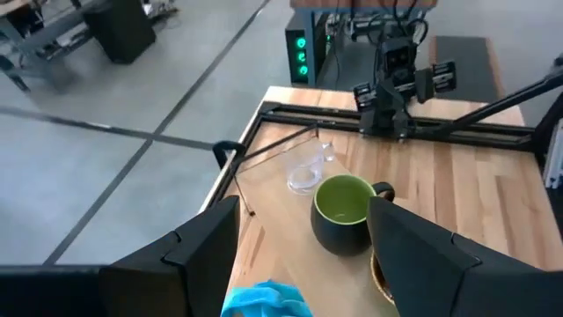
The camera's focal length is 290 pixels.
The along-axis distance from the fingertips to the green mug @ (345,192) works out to 29.5 cm.
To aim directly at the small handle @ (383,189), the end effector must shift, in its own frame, down.
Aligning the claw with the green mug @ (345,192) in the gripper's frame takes 8.3 cm right and 13.8 cm down.
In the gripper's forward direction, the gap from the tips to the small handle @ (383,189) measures 27.0 cm.
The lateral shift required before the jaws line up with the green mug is 8.3 cm right.
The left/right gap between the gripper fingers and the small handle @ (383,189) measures 13.2 cm right.
